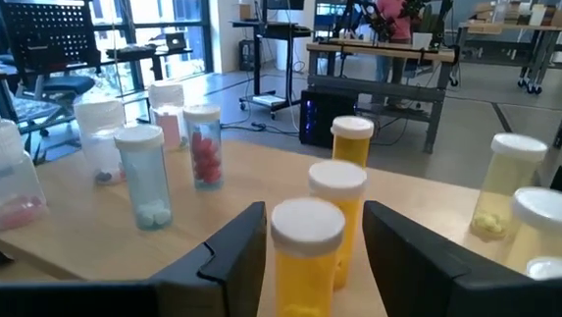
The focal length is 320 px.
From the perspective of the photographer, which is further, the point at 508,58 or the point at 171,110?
the point at 508,58

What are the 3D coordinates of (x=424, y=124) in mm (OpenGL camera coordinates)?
(1546, 370, -3377)

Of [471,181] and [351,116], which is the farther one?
[351,116]

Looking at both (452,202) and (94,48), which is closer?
(452,202)

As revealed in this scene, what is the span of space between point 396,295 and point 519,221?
3.17 inches

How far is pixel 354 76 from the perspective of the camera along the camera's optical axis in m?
3.365

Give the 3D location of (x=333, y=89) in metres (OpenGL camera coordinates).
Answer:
(0.466, 0.601, -2.776)

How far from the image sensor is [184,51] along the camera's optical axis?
282.3cm

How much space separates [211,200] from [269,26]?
328.5 centimetres

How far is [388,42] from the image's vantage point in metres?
2.790

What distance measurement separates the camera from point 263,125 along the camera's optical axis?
3.312m

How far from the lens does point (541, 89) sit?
4548 mm

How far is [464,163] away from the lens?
251.5 cm

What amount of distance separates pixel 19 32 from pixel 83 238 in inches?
81.62

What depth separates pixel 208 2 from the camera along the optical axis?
4.714 meters

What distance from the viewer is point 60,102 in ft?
9.781

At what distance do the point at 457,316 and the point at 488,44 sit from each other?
20.270ft
